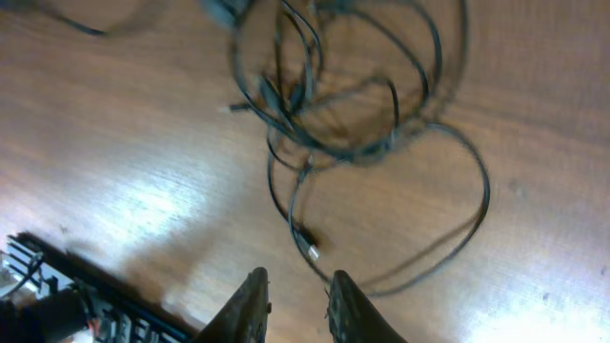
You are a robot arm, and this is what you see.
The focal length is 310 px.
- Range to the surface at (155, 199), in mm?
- About 393 millimetres.
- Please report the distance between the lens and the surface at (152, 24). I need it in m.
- About 0.365 metres.
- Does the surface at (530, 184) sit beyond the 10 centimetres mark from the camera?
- Yep.
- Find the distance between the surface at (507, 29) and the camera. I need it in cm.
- About 23.0 centimetres.
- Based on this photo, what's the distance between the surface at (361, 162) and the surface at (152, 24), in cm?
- About 29.7 centimetres.
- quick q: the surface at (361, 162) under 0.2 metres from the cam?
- Nope.
